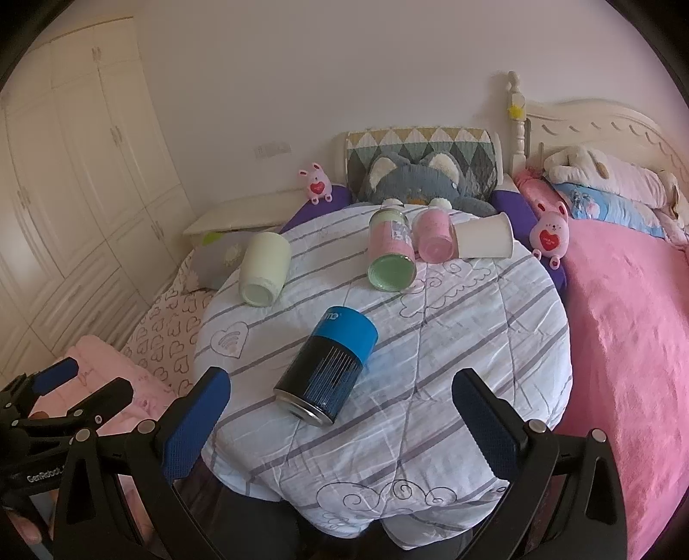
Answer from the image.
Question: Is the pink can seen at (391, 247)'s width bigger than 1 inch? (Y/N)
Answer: Y.

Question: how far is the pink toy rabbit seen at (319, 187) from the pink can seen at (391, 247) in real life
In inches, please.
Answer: 30.8 inches.

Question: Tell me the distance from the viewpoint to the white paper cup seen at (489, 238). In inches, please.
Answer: 13.6 inches.

